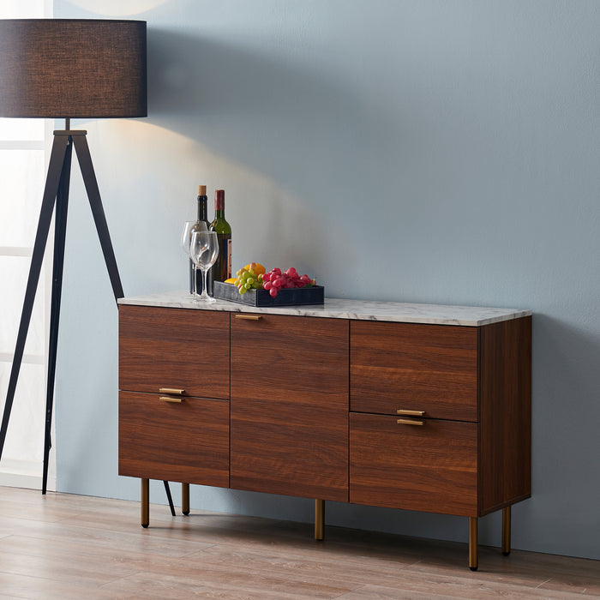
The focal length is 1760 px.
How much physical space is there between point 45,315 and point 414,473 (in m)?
2.22

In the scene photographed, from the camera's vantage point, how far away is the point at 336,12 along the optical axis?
19.3ft

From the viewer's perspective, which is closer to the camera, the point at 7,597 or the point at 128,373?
the point at 7,597

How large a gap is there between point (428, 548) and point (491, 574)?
46 cm

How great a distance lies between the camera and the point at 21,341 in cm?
639

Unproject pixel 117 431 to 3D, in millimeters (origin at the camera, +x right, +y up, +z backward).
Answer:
(-692, -500, -6684)

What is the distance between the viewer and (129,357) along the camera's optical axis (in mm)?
5918

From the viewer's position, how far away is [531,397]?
5512 millimetres

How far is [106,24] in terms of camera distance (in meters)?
5.95

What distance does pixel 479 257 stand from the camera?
5629 millimetres

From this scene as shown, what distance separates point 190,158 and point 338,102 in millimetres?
709

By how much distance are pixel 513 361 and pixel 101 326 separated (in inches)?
78.0

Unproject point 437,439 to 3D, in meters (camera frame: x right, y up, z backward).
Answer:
(0.40, -0.41, -5.13)

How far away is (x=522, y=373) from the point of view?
5.43m

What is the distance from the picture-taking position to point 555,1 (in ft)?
17.5

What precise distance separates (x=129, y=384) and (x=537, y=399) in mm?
1379

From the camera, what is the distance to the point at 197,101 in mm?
6333

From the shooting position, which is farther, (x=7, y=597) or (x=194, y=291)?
(x=194, y=291)

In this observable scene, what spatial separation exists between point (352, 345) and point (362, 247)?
73 cm

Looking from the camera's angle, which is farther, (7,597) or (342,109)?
(342,109)

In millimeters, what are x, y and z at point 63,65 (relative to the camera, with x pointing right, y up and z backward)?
(-792, 786, -5899)
